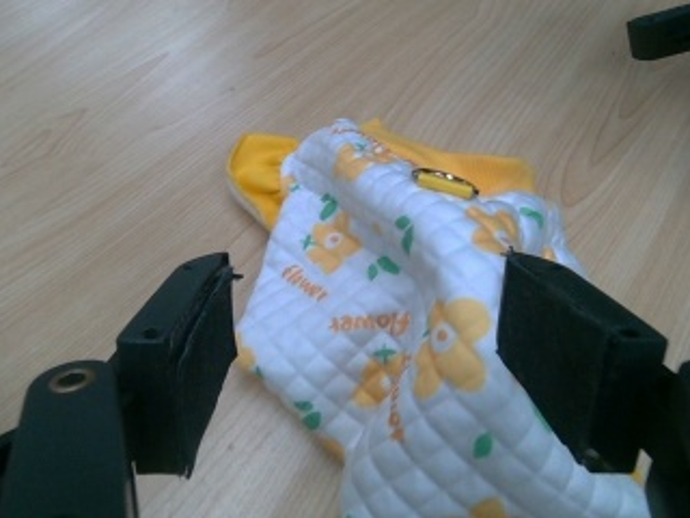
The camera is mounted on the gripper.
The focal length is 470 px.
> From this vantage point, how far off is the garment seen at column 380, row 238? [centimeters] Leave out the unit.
18.4
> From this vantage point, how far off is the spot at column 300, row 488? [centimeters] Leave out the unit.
18.8
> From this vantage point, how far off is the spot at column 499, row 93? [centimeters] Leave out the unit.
31.1
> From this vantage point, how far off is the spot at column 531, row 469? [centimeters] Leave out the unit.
12.9
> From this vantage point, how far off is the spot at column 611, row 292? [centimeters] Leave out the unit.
23.9
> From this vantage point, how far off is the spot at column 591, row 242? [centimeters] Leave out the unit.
25.4
